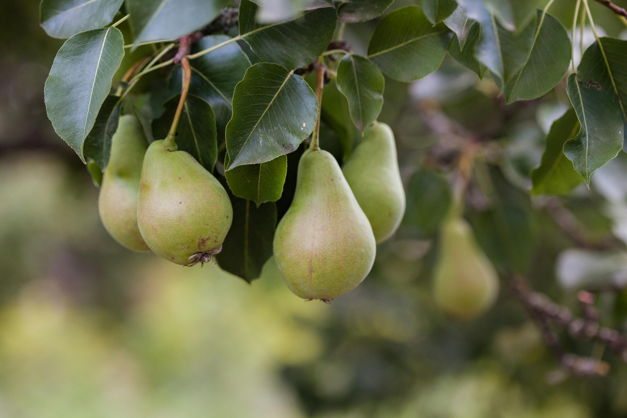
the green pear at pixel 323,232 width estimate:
2.4 inches
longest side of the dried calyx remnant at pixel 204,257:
0.9 inches
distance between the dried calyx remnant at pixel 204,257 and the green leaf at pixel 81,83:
4.9 inches
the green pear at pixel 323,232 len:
3.7 inches
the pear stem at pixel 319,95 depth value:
14.8 inches
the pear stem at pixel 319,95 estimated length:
2.5 inches
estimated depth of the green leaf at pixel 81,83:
13.1 inches
